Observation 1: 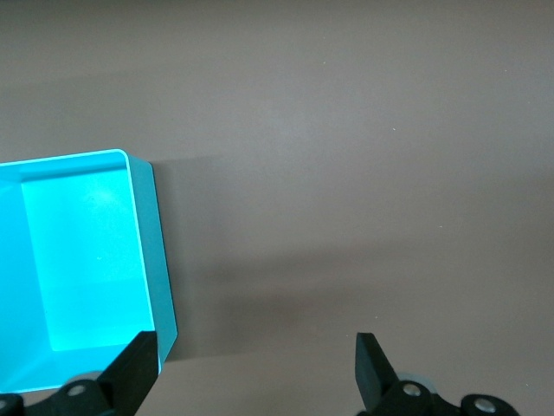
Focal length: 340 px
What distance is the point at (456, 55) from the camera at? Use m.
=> 0.516 m
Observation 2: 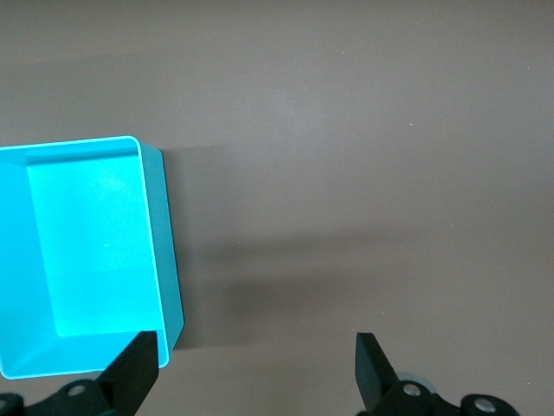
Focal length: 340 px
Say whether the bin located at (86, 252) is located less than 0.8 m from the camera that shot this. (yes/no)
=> yes
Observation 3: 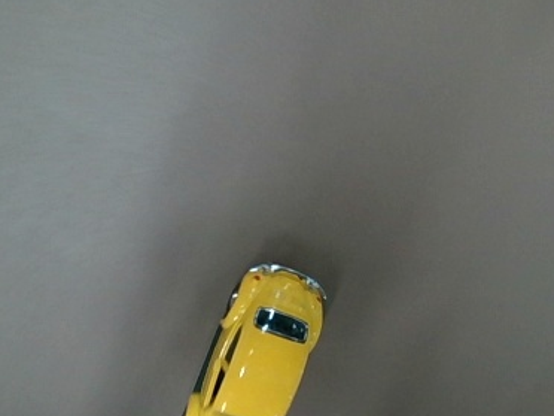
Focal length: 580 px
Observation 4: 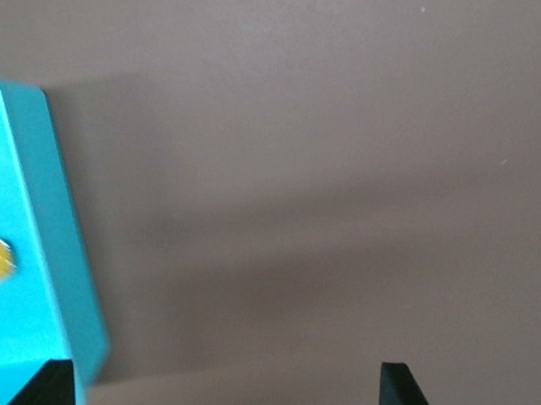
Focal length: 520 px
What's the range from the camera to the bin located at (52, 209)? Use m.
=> 0.498 m
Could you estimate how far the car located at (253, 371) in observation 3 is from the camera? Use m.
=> 0.253 m
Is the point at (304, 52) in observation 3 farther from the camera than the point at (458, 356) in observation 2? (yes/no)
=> no
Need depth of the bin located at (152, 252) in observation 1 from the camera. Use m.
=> 0.489 m
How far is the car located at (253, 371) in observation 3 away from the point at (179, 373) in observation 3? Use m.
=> 0.053 m
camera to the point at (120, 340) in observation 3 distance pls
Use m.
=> 0.281 m
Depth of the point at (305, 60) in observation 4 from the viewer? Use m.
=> 0.511 m
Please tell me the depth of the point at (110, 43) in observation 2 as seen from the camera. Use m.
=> 0.508 m
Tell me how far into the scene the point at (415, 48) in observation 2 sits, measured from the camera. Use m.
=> 0.502 m
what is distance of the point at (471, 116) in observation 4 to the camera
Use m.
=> 0.518 m
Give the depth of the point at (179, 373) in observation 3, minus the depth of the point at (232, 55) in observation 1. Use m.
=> -0.236 m
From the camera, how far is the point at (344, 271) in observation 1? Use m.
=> 0.552 m
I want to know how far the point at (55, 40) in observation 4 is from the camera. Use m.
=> 0.514 m
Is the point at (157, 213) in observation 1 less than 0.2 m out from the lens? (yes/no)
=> no
